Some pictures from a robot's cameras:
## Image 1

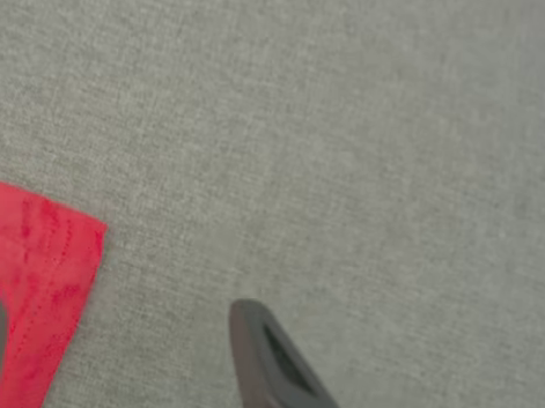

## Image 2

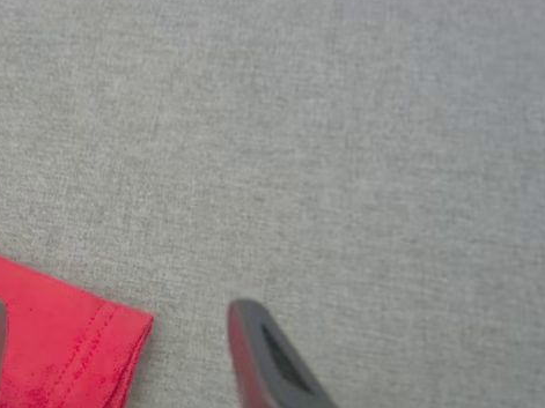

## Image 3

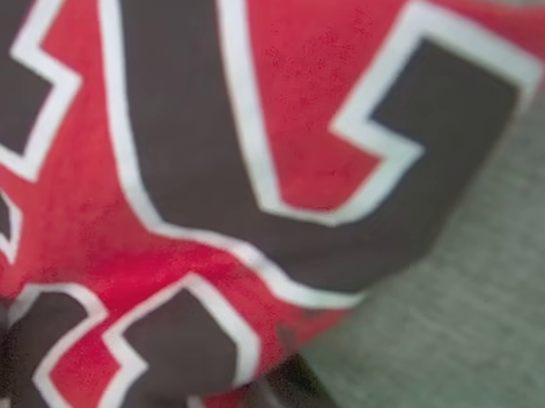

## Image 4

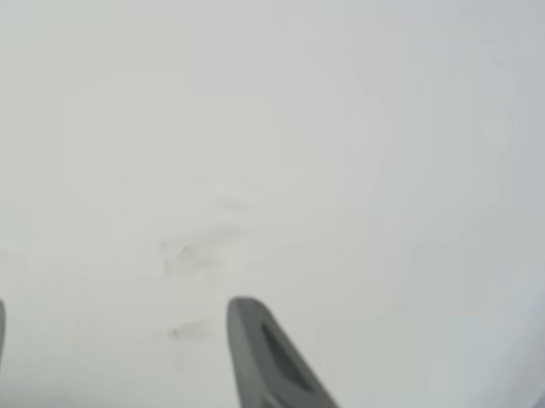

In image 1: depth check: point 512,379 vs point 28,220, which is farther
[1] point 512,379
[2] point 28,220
[1] point 512,379
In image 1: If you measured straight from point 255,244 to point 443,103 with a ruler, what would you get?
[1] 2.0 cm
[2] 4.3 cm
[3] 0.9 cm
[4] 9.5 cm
[4] 9.5 cm
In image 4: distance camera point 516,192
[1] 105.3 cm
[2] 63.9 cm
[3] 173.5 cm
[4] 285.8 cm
[2] 63.9 cm
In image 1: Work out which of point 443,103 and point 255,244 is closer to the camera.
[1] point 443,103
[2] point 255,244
[2] point 255,244
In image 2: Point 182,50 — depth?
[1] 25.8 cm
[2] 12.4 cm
[1] 25.8 cm
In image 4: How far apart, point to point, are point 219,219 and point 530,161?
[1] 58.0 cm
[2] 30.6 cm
[2] 30.6 cm
